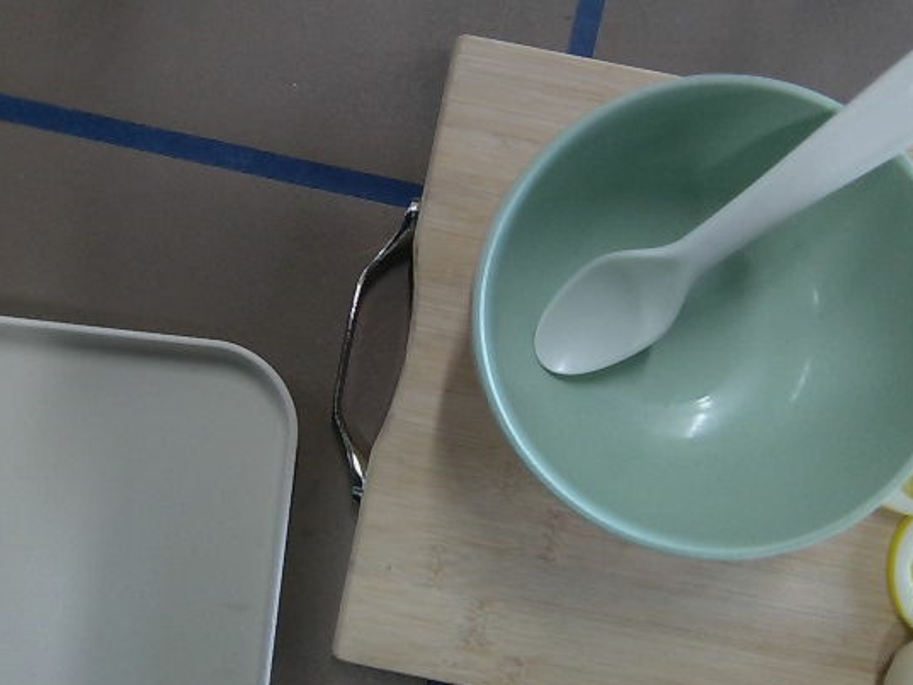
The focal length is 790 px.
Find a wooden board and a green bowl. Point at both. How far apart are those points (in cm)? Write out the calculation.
Wooden board: at (482, 587), depth ≈ 29.4 cm
Green bowl: at (750, 437), depth ≈ 25.7 cm
Offset in the image plane ≈ 10.3 cm
Depth offset = 29.4 - 25.7 = 3.7 cm
Distance = √(offset in the image plane² + depth offset²) = √(10.3² + 3.7²) = 10.9 cm
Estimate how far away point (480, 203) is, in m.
0.289
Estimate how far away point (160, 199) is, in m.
0.307
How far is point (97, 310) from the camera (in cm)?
30.8
